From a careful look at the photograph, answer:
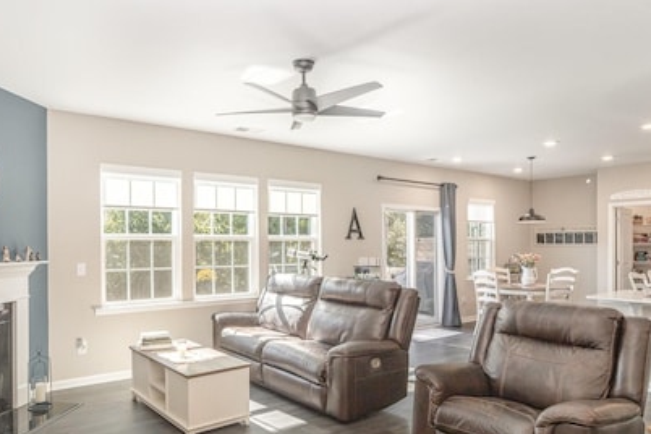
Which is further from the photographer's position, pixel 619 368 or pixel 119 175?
pixel 119 175

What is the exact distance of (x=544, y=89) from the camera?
443 cm

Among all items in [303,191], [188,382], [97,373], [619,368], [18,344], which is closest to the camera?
[619,368]

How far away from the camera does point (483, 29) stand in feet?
10.4

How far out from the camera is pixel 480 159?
25.6ft

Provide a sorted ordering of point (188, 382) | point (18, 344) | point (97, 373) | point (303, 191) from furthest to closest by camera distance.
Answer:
point (303, 191)
point (97, 373)
point (18, 344)
point (188, 382)

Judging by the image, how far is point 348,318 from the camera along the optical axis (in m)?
4.34

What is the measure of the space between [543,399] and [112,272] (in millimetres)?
4053

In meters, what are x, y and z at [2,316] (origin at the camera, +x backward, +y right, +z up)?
(-3.68, -2.74, -0.84)

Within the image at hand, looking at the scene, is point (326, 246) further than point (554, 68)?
Yes

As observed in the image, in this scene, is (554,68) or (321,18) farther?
(554,68)

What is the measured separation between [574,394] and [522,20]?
7.16ft

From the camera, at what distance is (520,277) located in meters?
7.38

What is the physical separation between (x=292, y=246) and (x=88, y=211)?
2.68 meters

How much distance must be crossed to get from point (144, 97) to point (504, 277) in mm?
6064

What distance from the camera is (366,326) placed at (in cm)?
418

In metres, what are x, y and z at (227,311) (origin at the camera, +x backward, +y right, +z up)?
(-5.37, -1.16, -1.11)

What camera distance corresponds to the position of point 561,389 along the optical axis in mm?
2773

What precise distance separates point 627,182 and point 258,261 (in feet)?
20.4

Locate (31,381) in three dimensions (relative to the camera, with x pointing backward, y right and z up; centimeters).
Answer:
(-400, -272, -152)

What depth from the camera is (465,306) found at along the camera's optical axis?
8.65m

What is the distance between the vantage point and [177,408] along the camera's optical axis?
11.0ft

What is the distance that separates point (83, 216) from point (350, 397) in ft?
10.3
